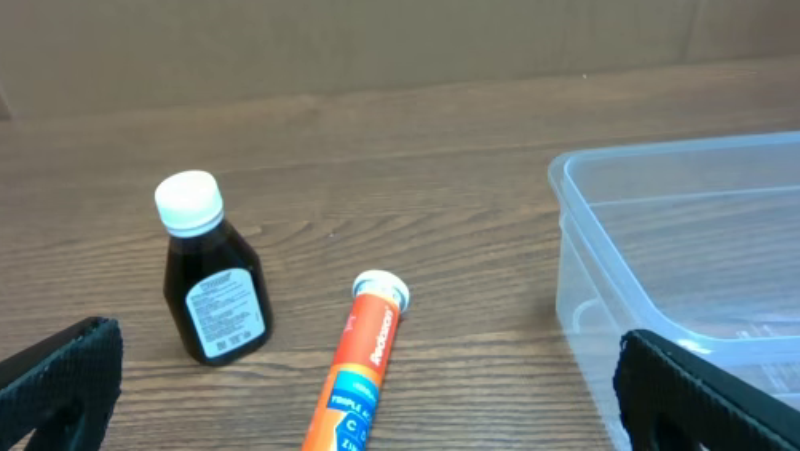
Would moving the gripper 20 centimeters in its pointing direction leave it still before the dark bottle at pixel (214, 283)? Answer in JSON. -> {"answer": false}
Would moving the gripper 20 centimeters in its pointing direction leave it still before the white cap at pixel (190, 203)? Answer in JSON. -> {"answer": false}
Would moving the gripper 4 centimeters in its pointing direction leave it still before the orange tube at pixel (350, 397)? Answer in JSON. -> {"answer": true}
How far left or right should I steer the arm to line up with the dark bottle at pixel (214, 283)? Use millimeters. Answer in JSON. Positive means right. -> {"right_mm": -78}
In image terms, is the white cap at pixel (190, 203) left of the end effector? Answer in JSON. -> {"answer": true}
